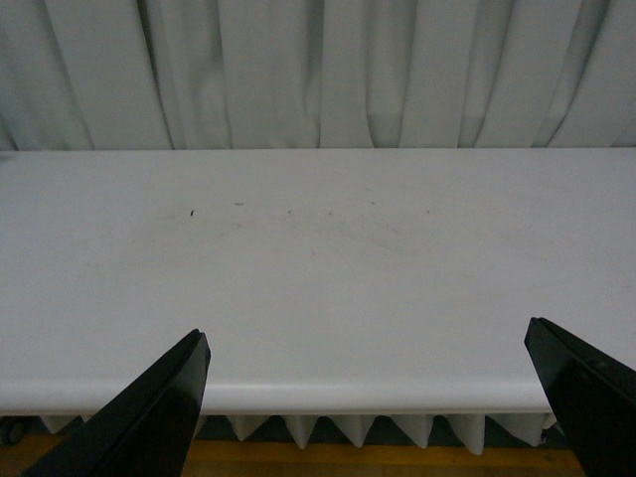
- Distance to the surface at (474, 28) exceeds distance to the surface at (70, 247) by how much?
A. 4.5 cm
B. 9.3 cm
C. 2.1 cm
- B
- If I drew a straight line from the surface at (311, 229) to the surface at (390, 138), how long would it be?
A. 43.7 cm
B. 25.1 cm
C. 14.4 cm
- B
- Camera distance of the surface at (400, 159)?
A. 128.1 cm
B. 32.8 cm
C. 64.8 cm
D. 253.3 cm
- C
- Distance of the surface at (311, 229) from the lens?
A. 23.7 cm
B. 49.8 cm
- B
- Calculate the distance from the surface at (70, 247) to the surface at (400, 159).
A. 48.8 cm
B. 22.5 cm
- A
- Compute the depth of the surface at (293, 318) in camera coordinates.
A. 37.3 cm
B. 59.5 cm
- A
- From the camera, how far is the surface at (390, 138)?
A. 65.0 cm
B. 92.0 cm
C. 45.9 cm
- A
- how far away is the surface at (173, 147) from the camera in this shot
A. 43.8 cm
B. 67.1 cm
C. 28.6 cm
D. 102.8 cm
- B
